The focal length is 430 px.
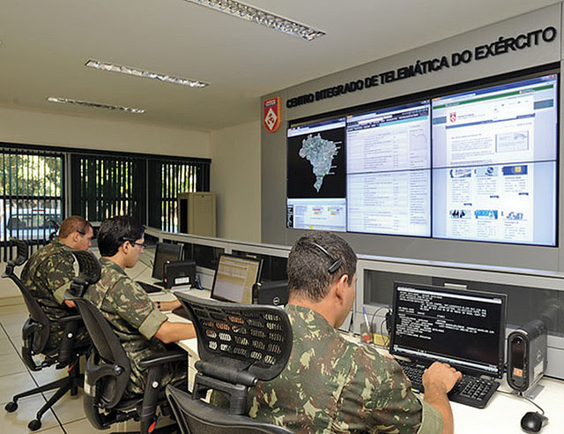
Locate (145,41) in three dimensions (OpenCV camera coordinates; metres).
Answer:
(-1.19, -1.53, 3.76)

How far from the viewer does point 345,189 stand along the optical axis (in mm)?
4566

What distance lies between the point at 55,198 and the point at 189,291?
4263mm

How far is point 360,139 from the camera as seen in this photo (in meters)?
4.38

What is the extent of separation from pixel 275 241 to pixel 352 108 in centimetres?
197

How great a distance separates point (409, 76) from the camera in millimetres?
3938

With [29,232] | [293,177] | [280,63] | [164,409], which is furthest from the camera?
[29,232]

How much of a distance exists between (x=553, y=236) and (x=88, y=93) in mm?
5304

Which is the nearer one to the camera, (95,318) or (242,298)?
(95,318)

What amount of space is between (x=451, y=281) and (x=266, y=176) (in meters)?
3.95

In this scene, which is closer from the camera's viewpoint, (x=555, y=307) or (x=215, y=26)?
(x=555, y=307)

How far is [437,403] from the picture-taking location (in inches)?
50.9

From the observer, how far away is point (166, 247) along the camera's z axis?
392 centimetres

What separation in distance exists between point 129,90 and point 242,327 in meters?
5.05

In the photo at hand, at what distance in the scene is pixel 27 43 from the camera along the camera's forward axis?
12.4ft

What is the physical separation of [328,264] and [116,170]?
6.60 metres

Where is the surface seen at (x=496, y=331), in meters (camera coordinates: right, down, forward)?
(0.81, 0.43, 1.61)

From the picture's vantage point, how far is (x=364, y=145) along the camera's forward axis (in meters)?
4.36

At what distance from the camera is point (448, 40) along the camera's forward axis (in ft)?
11.9

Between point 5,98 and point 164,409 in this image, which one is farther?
point 5,98

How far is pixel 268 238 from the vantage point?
5.64 metres

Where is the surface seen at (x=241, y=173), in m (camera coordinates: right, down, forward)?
(-0.70, -0.76, 7.48)

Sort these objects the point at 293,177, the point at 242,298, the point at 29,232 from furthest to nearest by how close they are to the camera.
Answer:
the point at 29,232, the point at 293,177, the point at 242,298
